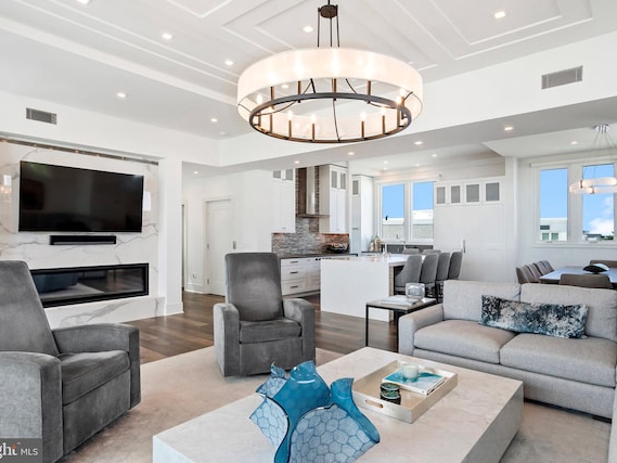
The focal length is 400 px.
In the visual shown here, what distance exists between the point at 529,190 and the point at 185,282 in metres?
7.64

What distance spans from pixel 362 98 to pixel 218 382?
8.33ft

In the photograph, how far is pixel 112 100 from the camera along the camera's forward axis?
16.0 ft

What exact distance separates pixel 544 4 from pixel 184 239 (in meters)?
7.55

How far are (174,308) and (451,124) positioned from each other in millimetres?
4804

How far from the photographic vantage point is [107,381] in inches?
96.4

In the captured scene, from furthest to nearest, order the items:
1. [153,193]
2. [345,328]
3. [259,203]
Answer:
1. [259,203]
2. [153,193]
3. [345,328]

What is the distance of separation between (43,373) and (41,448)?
1.23ft

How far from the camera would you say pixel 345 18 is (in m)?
3.22

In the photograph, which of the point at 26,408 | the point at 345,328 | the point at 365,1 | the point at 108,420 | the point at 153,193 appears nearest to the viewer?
the point at 26,408

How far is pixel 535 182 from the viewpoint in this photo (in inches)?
322

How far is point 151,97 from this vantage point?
187 inches

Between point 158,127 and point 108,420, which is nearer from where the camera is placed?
point 108,420

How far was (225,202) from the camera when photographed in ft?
26.1

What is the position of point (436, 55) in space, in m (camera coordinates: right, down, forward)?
(1.25, -1.72, 3.85)

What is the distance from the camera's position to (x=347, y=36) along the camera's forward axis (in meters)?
3.50

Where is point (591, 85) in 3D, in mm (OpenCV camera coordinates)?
(2524, -1305, 3485)

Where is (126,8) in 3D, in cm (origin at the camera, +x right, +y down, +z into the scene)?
(-141, -173, 308)

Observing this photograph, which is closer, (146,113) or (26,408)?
(26,408)

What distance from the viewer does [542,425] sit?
2487 millimetres

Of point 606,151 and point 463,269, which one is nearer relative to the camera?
point 606,151

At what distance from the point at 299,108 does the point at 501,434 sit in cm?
435

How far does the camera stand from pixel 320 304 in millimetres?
6834
